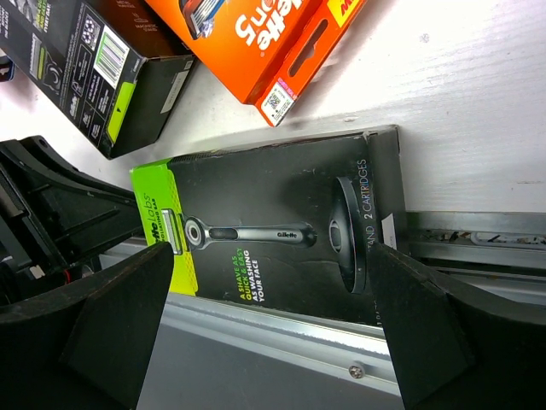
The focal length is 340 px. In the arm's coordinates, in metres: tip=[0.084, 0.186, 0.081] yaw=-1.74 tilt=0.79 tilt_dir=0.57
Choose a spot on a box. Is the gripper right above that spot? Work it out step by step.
Box: at (271, 226)
Spot straight below the gripper: (300, 224)
Error right in the image ~ -0.017 m
Error up in the image ~ -0.005 m
Image right, in the arm's axes = (cos(yaw), sin(yaw)) = (cos(-1.74), sin(-1.74)) = (-0.168, -0.986)
Image up, in the arm's axes = (-sin(yaw), cos(yaw)) = (0.986, -0.168)
Move = error right * image right + error up * image up = -0.017 * (-0.168, -0.986) + (-0.005) * (0.986, -0.168) = (-0.002, 0.018) m
New position = tip + move = (0.084, 0.186) + (-0.002, 0.018) = (0.082, 0.204) m
Length of the move = sqrt((-0.002)**2 + 0.018**2) = 0.018 m
Lined up (within 0.02 m)? 0.018 < 0.02, so yes
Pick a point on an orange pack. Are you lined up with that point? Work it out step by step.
Orange pack: at (266, 47)
Spot straight below the gripper: (300, 224)
Error right in the image ~ -0.044 m
Error up in the image ~ 0.091 m
Image right, in the arm's axes = (cos(yaw), sin(yaw)) = (cos(-1.74), sin(-1.74)) = (-0.168, -0.986)
Image up, in the arm's axes = (-sin(yaw), cos(yaw)) = (0.986, -0.168)
Move = error right * image right + error up * image up = -0.044 * (-0.168, -0.986) + 0.091 * (0.986, -0.168) = (0.097, 0.028) m
New position = tip + move = (0.084, 0.186) + (0.097, 0.028) = (0.181, 0.214) m
Length of the move = sqrt(0.097**2 + 0.028**2) = 0.101 m
Lined up (within 0.02 m)? 0.101 >= 0.02, so no
